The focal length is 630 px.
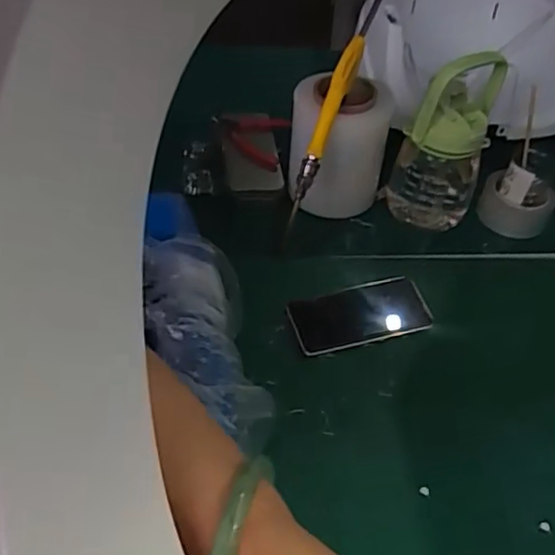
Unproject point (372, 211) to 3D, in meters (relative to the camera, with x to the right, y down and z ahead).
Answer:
(0.130, -0.089, 0.871)

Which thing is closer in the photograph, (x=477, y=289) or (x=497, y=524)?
(x=497, y=524)

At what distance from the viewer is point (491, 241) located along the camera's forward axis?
83.5 centimetres

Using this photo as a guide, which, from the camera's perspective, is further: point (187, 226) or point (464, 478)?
point (187, 226)

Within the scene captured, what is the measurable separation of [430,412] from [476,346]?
0.098 meters

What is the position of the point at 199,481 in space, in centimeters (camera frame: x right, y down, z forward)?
(-3.3, 8.6, 26.1)

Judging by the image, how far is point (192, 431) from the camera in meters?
0.287

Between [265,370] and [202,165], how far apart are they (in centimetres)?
37.2

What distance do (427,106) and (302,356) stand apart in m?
0.309

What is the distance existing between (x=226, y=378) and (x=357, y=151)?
364mm

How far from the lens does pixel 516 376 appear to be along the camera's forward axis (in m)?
0.671

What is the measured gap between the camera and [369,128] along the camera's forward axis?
2.509ft

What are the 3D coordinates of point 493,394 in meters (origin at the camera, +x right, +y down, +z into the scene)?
(0.228, 0.123, 0.661)

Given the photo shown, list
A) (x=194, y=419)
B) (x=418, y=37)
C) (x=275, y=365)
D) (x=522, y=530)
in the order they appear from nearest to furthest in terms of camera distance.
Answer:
(x=194, y=419) < (x=522, y=530) < (x=275, y=365) < (x=418, y=37)

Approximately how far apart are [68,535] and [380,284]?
1.874ft

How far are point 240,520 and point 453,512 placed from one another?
0.405 m

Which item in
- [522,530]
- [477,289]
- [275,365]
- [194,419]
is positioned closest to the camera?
[194,419]

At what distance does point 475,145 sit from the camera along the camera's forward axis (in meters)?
0.744

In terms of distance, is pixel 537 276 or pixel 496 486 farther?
pixel 537 276

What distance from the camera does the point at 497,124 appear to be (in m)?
0.868

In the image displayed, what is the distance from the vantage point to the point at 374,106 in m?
0.754

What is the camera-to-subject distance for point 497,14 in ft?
3.009

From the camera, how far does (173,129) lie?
34.45 inches
